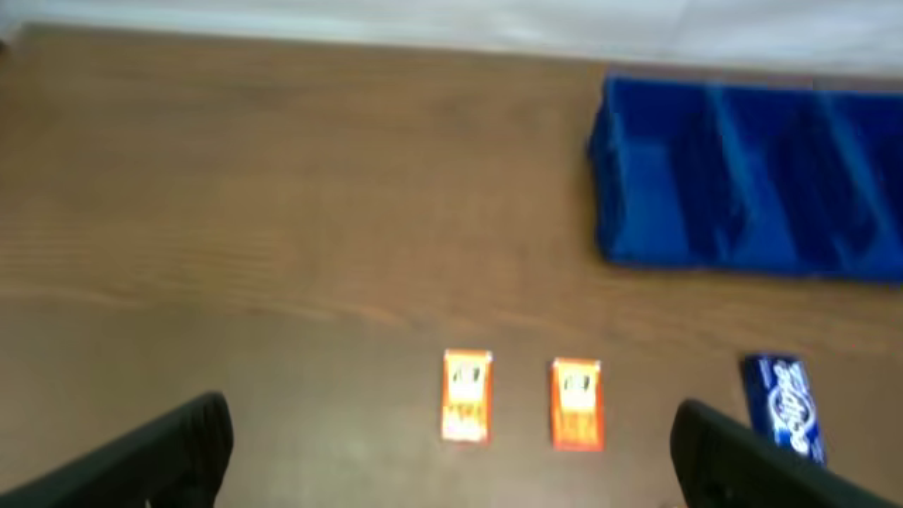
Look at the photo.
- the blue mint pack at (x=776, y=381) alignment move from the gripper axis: 23.9 centimeters to the right and 16.3 centimeters down
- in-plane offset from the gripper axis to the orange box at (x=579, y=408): 9.3 centimeters to the right and 18.6 centimeters down
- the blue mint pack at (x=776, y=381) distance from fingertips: 35.7 centimeters
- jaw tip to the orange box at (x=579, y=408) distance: 28.5 centimeters
